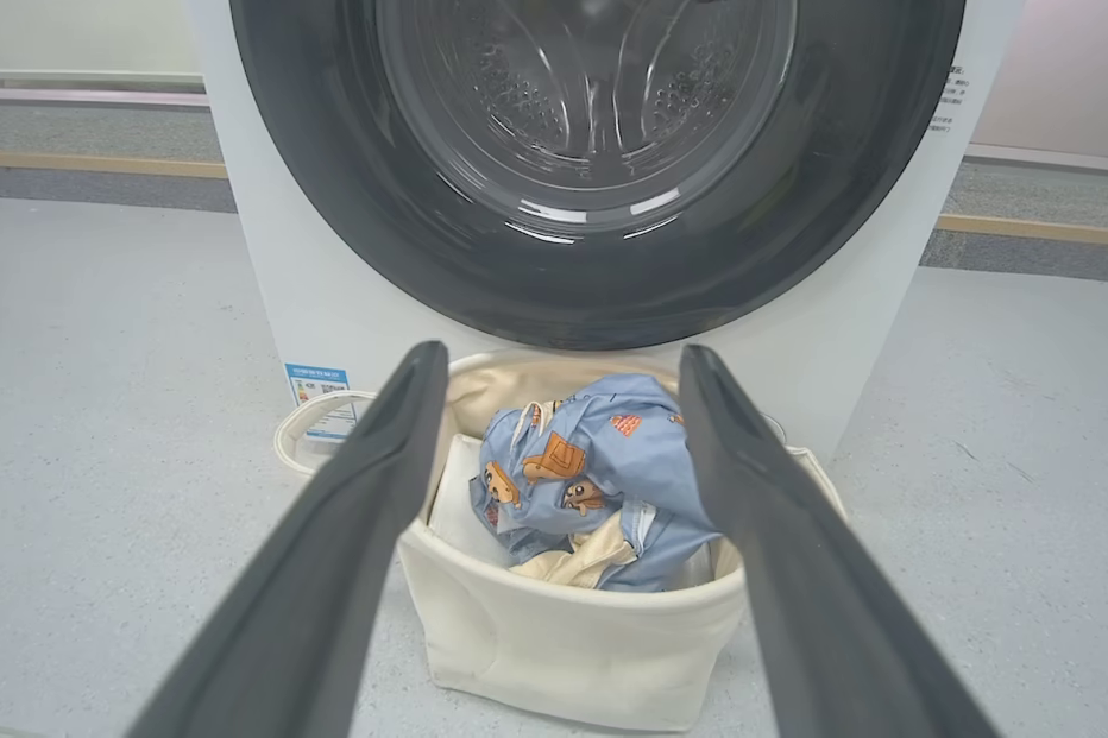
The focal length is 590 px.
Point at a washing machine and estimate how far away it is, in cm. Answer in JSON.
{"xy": [598, 100], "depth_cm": 48.5}
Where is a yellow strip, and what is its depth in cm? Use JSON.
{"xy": [983, 225], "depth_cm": 118.8}
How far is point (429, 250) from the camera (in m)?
0.495
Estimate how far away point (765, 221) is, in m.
0.460
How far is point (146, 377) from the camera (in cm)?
85.8
